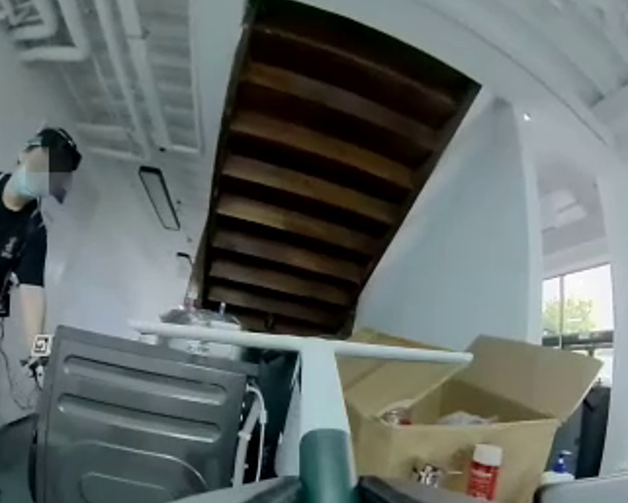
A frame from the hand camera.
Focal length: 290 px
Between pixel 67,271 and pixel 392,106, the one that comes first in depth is pixel 392,106.
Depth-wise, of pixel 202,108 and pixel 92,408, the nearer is pixel 92,408.
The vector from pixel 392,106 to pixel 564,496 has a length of 1953 millimetres.
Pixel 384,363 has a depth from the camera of 746 millimetres.
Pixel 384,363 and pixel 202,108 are 2005 millimetres apart.
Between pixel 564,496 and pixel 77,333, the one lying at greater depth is pixel 77,333.
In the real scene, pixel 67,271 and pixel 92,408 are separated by 2364 millimetres, point to point.
